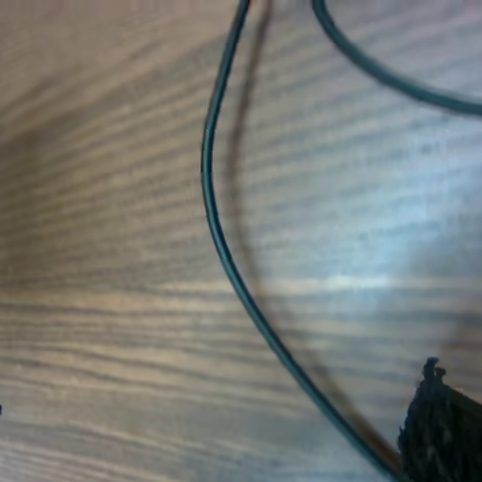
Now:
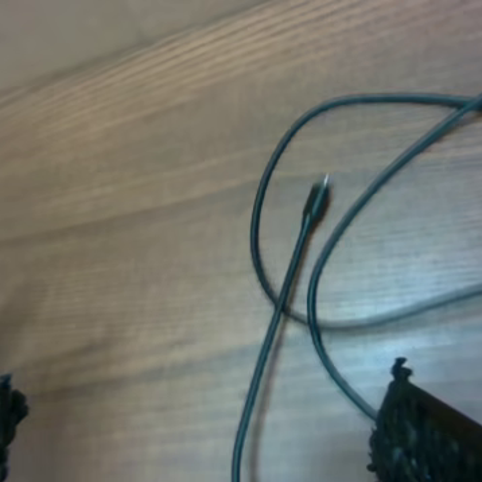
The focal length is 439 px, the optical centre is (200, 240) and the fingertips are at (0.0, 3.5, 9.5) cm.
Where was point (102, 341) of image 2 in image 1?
[56, 74]
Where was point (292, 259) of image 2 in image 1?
out of view
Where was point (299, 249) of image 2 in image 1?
out of view
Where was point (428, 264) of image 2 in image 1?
out of view
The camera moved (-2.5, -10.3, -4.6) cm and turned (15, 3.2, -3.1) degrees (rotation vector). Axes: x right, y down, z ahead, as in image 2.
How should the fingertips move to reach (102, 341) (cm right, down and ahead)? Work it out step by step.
Same point in image 1: (56, 74)
Lens distortion: small
Corrected for the turn = (56, 74) rotated by (-15, -3.2, 3.1) degrees = (44, 187)
Parallax in y = 187 - 341 = -154 px
Pixels from centre = 187 - 240 = -53 px
Depth = (focal length · move down - pixels from centre · move ahead) / parallax = (439 · (-10.3) - (-53) · (-4.6)) / (-154) = (-4521.7 - 243.8) / (-154) = -4765.5 / (-154) = 30.9 cm
Right of the camera = (x - centre x) · depth / focal length = (102 - 200) · 30.9 / 439 = -6.9 cm
Down from the camera = (y - centre y) · depth / focal length = (341 - 240) · 30.9 / 439 = 7.1 cm
Offset = (right, down, depth) - fingertips = (-6.9, 7.1, 30.9) - (0.0, 3.5, 9.5) = (-6.9, 3.6, 21.4) cm
Between the fingers? no
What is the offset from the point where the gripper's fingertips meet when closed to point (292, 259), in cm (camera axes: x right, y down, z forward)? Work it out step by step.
Same point in image 1: out of view, so can't triangulate
Depth by eye ≈ 26.7 cm
Right of the camera = (x - centre x) · depth / focal length = (292 - 200) · 26.7 / 439 = 5.6 cm
Down from the camera = (y - centre y) · depth / focal length = (259 - 240) · 26.7 / 439 = 1.2 cm
Offset = (right, down, depth) - fingertips = (5.6, 1.2, 26.7) - (0.0, 3.5, 9.5) = (5.6, -2.3, 17.2) cm
Between the fingers? no
